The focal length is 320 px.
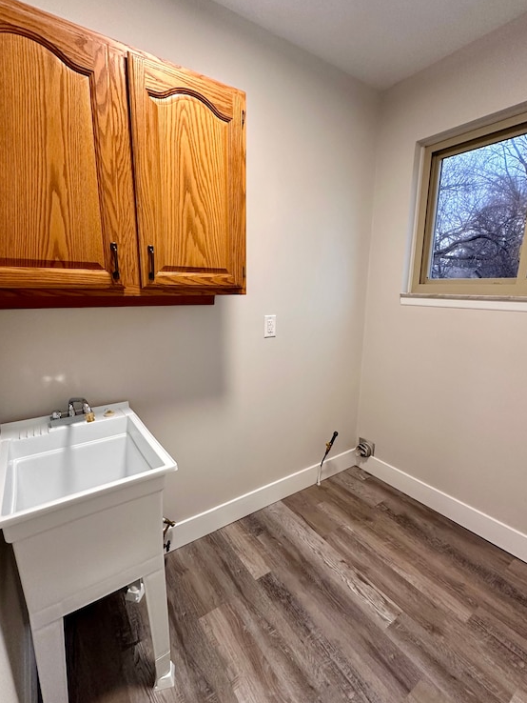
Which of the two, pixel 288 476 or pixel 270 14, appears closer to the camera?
pixel 270 14

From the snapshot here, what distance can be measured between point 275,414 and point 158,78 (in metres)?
1.60

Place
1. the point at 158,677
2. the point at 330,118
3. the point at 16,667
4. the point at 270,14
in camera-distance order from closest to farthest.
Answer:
the point at 16,667 → the point at 158,677 → the point at 270,14 → the point at 330,118

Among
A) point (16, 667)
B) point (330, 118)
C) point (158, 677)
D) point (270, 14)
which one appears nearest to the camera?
point (16, 667)

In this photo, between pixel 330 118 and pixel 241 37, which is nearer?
pixel 241 37

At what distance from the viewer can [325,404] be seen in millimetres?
2199

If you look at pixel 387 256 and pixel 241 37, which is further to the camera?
pixel 387 256

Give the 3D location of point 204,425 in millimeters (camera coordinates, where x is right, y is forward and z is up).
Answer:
(-306, 1685, -385)

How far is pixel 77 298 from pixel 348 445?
6.57 feet

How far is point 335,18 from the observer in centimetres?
145

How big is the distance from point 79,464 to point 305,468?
4.70ft

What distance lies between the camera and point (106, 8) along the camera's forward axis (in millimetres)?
1193

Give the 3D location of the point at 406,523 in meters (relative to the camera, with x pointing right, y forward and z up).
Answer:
(0.84, 1.87, -1.01)

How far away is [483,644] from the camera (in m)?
1.24

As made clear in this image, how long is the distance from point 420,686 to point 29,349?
183 cm

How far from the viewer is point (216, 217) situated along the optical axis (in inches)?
48.0

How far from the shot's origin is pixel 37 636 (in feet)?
2.79

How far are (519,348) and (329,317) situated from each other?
1.00m

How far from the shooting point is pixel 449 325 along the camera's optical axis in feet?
5.97

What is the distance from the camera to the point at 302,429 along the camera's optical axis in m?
2.10

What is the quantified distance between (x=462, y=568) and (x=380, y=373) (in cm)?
115

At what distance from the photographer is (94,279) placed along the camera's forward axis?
103cm

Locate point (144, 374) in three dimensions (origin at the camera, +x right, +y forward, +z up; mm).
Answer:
(-535, 1469, -107)
